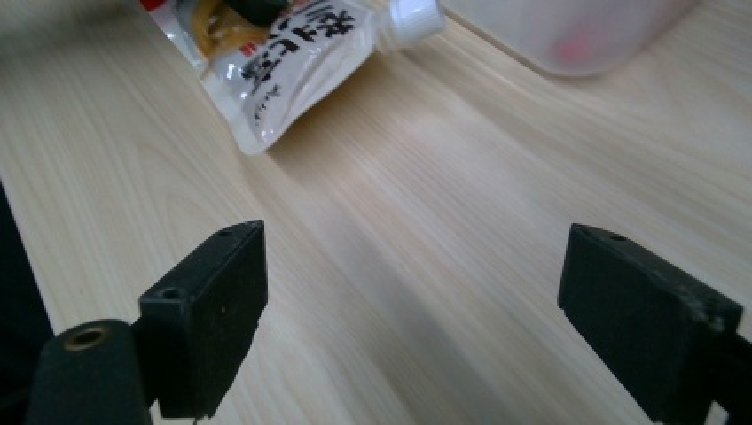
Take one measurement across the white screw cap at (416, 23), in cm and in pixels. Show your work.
Physical span ≈ 2.0 cm
Edges: (392, 23), (444, 23)
Apparent span = 444 − 392 = 52 px
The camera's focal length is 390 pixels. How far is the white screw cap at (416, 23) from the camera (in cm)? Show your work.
Depth = focal length × physical span ÷ apparent span = 390 × 2.0 ÷ 52 = 15.0 cm
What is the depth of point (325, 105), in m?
0.179
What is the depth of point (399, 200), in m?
0.150
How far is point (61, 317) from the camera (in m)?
0.159
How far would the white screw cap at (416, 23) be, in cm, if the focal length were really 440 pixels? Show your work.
Depth = focal length × physical span ÷ apparent span = 440 × 2.0 ÷ 52 = 16.9 cm
